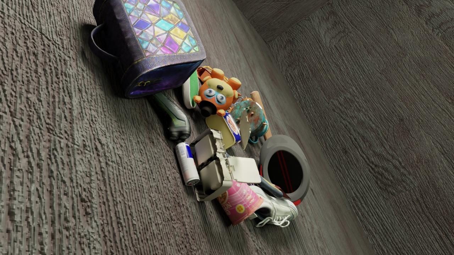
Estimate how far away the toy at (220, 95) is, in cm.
93.5
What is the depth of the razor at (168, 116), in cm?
74.8
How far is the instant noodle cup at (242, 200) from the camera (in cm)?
77.5
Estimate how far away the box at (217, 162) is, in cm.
71.5
